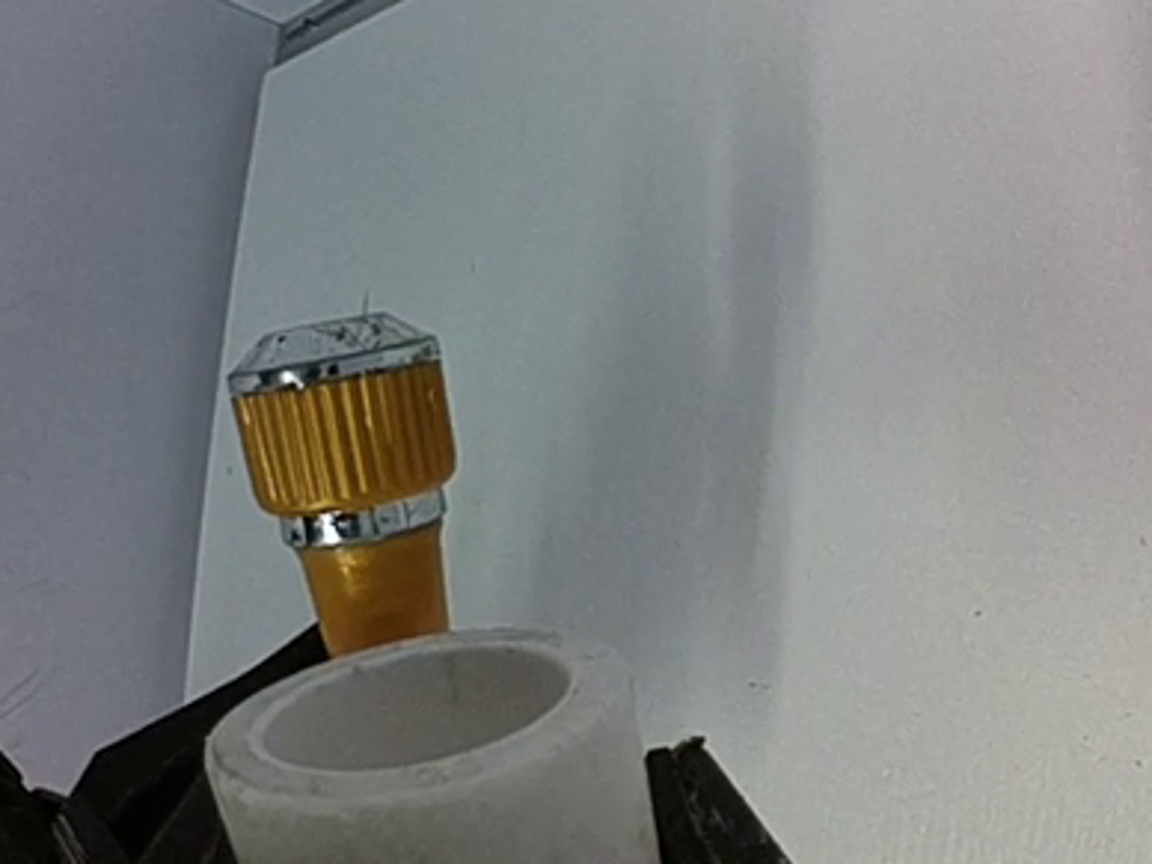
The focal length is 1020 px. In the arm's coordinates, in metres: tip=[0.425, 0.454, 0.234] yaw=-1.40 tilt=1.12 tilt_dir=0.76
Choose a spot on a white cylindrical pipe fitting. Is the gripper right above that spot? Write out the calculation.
White cylindrical pipe fitting: pixel (432, 803)
Going straight down, the gripper lands at: (1084, 670)
Error right in the image: about 0.017 m, after correcting for the viewing angle (in raw pixels, the point is left of the landing spot)
Error up in the image: about 0.002 m
Image right, in the arm's axes = (cos(yaw), sin(yaw)) = (cos(-1.40), sin(-1.40)) = (0.170, -0.985)
Image up, in the arm's axes = (-sin(yaw), cos(yaw)) = (0.985, 0.170)
Move = error right * image right + error up * image up = 0.017 * (0.170, -0.985) + 0.002 * (0.985, 0.170) = (0.005, -0.016) m
New position = tip + move = (0.425, 0.454) + (0.005, -0.016) = (0.430, 0.438) m
Distance to move = sqrt(0.005^2 + (-0.016)^2) = 0.017 m
Lined up (within 0.02 m)? 0.017 < 0.02, so yes
